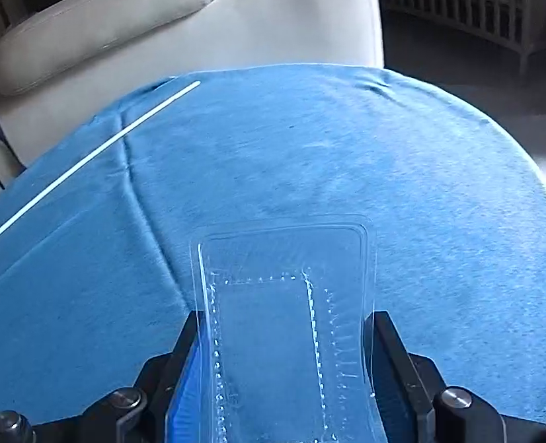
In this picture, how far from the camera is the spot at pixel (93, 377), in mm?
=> 318mm
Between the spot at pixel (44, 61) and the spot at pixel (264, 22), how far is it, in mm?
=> 455mm
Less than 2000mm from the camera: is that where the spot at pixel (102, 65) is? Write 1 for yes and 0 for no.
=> 1
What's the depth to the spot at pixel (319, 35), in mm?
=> 822mm
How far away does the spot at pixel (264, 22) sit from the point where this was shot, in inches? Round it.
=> 31in
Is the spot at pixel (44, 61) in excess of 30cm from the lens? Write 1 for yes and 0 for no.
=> 1
